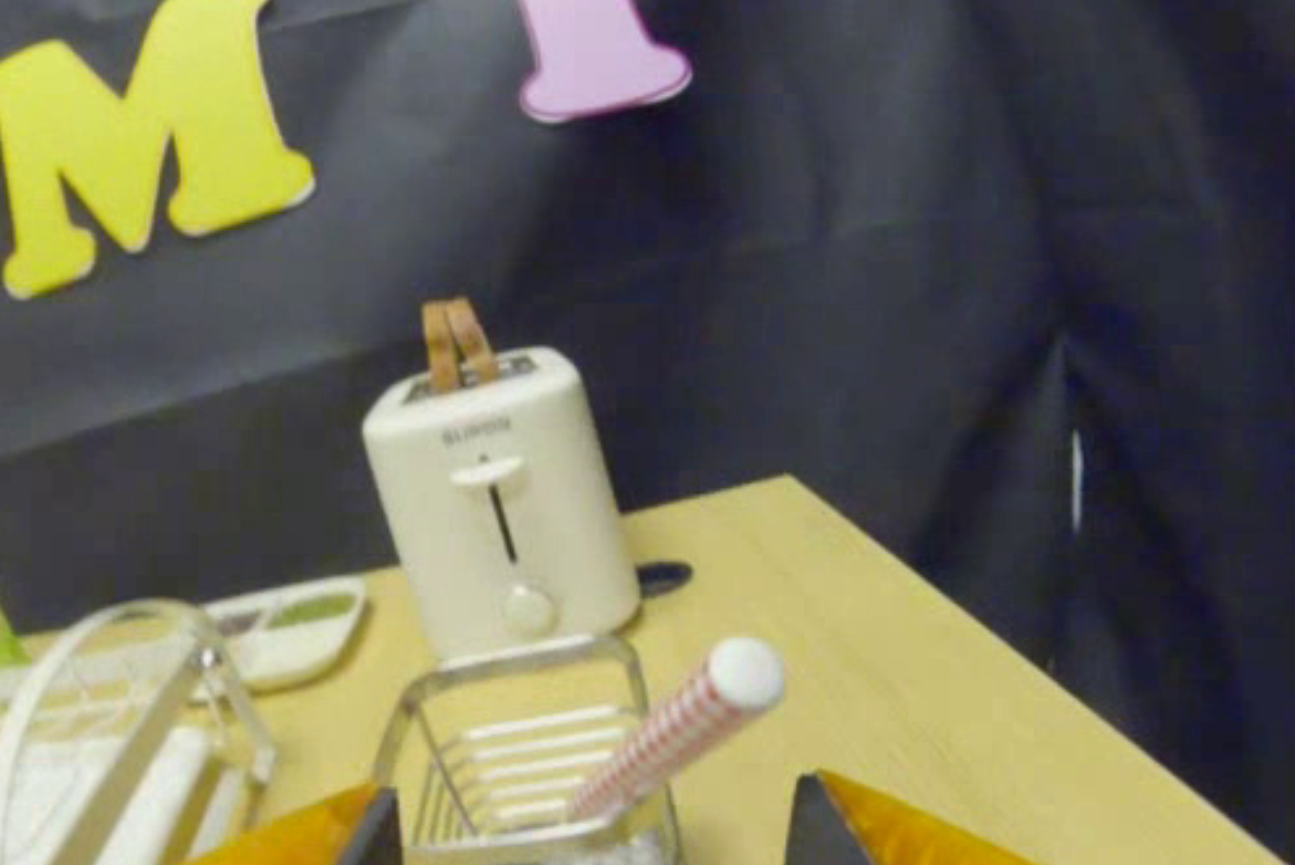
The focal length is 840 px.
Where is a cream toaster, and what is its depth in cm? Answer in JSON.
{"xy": [486, 458], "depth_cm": 40.5}
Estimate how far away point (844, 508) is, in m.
0.782
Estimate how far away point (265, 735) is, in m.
0.370
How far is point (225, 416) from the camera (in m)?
0.702
